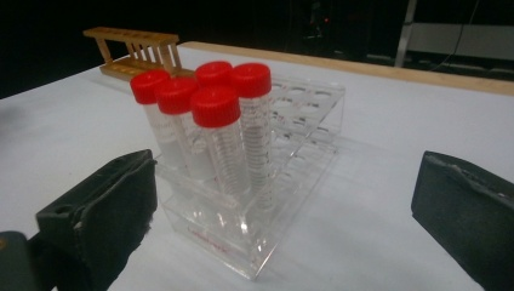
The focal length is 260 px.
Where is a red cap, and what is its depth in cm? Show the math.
Position in the image: (215, 101)
Edge pixels: (192, 107), (239, 107)
Size in pixels = 239 − 192 = 47 px
Actual size ≈ 2.1 cm
Depth = focal length × actual size / size in pixels = 260 × 2.1 / 47 = 11.6 cm
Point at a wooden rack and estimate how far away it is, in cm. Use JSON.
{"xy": [150, 43], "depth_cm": 38.7}
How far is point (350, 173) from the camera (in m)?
0.242
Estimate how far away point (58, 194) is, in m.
0.259
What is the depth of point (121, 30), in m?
0.463
